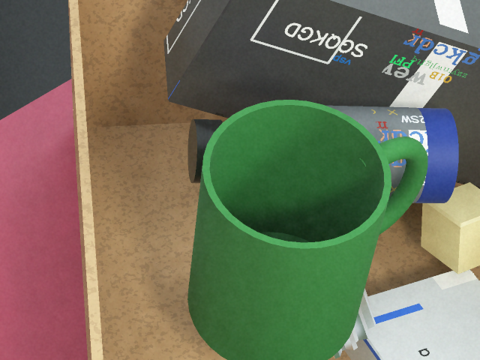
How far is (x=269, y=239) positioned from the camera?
24.57 inches

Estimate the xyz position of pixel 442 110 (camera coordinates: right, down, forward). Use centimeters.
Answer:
(9.6, -3.3, 74.2)

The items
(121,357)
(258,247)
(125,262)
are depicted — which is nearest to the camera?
(258,247)

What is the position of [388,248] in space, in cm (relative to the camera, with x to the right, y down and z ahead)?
(8.0, 3.7, 83.8)

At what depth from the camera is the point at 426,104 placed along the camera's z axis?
771mm

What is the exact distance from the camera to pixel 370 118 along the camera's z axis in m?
0.73

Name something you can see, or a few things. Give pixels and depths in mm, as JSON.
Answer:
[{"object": "block", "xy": [454, 229], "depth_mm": 773}]

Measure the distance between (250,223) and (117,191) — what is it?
0.502 feet

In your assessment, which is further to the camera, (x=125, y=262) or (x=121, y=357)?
(x=125, y=262)

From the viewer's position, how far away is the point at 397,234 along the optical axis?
84.8 cm

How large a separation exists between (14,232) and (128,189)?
0.07 metres

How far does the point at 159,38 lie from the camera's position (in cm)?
87.6

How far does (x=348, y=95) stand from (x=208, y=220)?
0.14 metres

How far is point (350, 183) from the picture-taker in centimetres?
69.0

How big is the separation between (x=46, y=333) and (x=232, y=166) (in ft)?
0.52

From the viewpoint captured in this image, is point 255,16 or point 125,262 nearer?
point 255,16

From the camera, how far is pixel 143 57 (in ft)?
2.90

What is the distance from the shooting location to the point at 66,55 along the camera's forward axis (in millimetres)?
2231
